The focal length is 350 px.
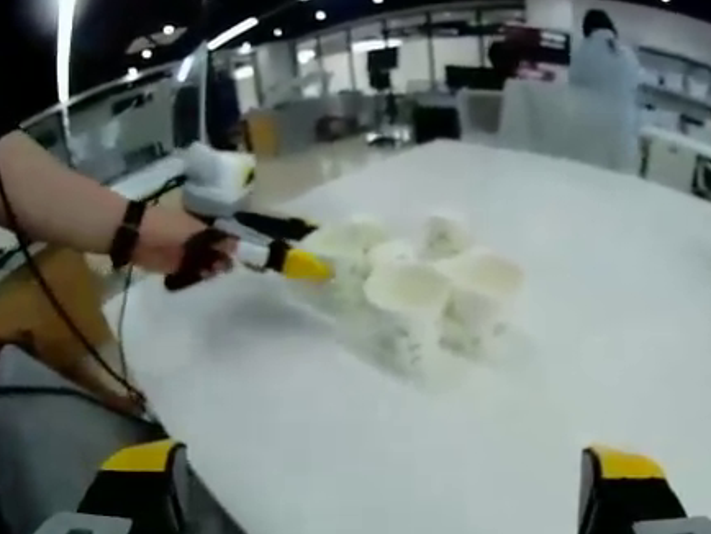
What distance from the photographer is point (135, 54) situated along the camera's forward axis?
156.11 inches

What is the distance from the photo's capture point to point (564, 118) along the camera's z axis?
940 mm

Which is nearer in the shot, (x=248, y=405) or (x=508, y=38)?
(x=248, y=405)

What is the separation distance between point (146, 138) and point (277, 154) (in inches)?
88.98

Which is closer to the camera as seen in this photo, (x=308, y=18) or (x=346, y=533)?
(x=346, y=533)

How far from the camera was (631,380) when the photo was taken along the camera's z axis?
24.7cm

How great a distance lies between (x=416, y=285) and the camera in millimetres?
302

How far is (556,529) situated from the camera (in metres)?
0.157

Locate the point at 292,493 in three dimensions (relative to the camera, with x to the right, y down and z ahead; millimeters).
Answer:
(-51, 170, 220)

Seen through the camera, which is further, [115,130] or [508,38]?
[115,130]

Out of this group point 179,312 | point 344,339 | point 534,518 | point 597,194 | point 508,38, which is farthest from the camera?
point 508,38

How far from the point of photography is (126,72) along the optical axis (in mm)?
4029

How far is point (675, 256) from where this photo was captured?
1.357 feet

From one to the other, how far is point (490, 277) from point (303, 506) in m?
0.251

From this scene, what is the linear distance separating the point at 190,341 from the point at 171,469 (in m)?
0.357

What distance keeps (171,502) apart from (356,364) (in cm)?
27.3

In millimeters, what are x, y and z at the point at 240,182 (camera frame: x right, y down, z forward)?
(-121, -89, 344)

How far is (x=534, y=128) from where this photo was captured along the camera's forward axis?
1.008m

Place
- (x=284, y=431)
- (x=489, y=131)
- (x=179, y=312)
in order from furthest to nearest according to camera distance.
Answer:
(x=489, y=131), (x=179, y=312), (x=284, y=431)

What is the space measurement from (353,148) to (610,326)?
500.8 centimetres

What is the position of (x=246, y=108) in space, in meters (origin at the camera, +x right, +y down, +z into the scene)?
(-1.799, -2.606, 5.106)

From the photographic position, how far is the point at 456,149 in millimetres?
1079

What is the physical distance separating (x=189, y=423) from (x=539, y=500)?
0.314 meters
